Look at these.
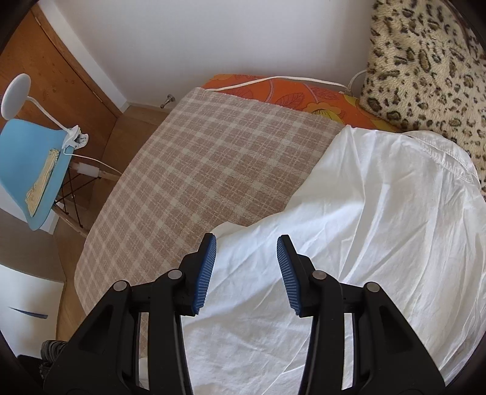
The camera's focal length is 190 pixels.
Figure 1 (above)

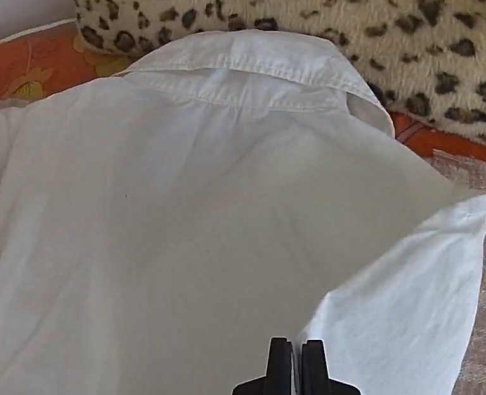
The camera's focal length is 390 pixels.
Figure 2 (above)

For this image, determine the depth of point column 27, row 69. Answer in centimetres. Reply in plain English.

Point column 27, row 69 appears at a camera distance of 33.2 centimetres.

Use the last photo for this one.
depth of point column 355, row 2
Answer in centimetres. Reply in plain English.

Point column 355, row 2 appears at a camera distance of 19.3 centimetres.

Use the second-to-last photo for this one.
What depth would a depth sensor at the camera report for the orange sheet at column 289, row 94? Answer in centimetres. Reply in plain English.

The picture puts the orange sheet at column 289, row 94 at a depth of 30.8 centimetres.

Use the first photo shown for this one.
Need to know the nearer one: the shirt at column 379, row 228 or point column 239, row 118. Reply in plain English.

Measured from the camera, the closer of the shirt at column 379, row 228 and point column 239, row 118 is the shirt at column 379, row 228.

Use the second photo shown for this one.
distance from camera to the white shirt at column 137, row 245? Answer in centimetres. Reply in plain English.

From where the picture was taken, the white shirt at column 137, row 245 is about 19.3 centimetres away.

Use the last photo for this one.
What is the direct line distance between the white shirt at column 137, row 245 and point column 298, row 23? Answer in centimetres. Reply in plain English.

In the real scene, the white shirt at column 137, row 245 and point column 298, row 23 are separated by 15.4 centimetres, point to point.

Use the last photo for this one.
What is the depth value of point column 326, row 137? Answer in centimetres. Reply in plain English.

The range from the camera to point column 326, row 137 is 19.1 centimetres.

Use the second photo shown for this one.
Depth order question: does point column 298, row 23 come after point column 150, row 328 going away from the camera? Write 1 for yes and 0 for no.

1

